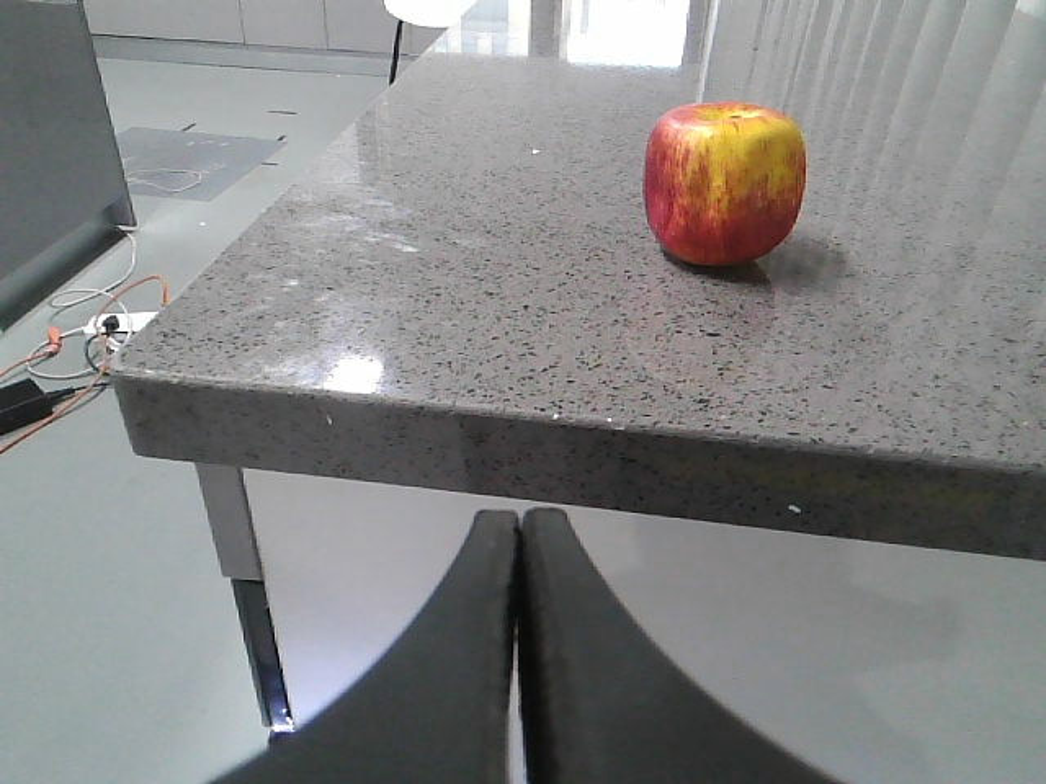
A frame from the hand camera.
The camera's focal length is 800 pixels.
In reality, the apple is 69 millimeters wide.
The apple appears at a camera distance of 337 millimeters.
